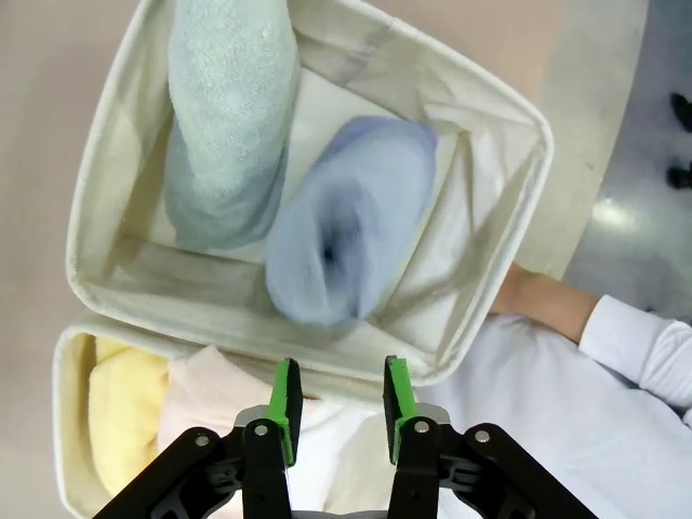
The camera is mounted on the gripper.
**Question:** Estimate how far from the lens the spot at 115,457 is. I need it in centimetres. Number only.
**Answer:** 27.0

**Question:** Looking at this photo, is the spot at 294,174 or the spot at 642,185 farther from where the picture was taken?
**Answer:** spot at 642,185

**Question:** Tell me the distance between the camera and the spot at 470,49. I need it in centimetres. Number only.
**Answer:** 32.5

**Question:** How far from the camera would you say the spot at 447,208 is in centimetres? Number only.
**Answer:** 35.2

**Question:** What's the distance between the spot at 294,174 and the spot at 295,174 in centimetres? Number only.
**Answer:** 0.1

